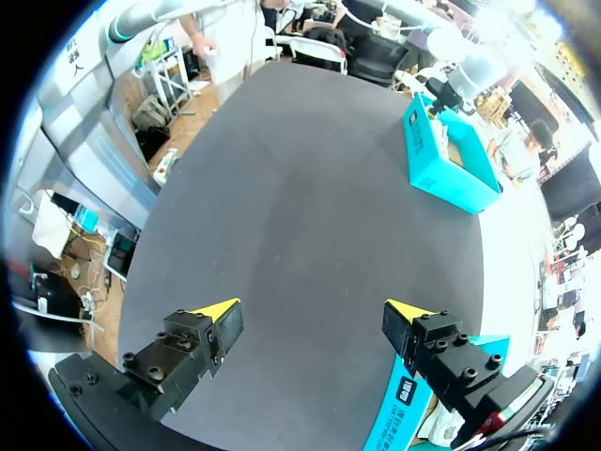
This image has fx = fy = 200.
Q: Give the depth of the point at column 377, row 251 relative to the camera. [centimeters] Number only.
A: 42.3
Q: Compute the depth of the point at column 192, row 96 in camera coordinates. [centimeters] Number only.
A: 153.5
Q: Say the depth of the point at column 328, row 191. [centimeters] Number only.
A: 45.7
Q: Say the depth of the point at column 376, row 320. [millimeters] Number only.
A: 369
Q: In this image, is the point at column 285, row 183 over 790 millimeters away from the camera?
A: no
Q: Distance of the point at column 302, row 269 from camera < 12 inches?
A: no
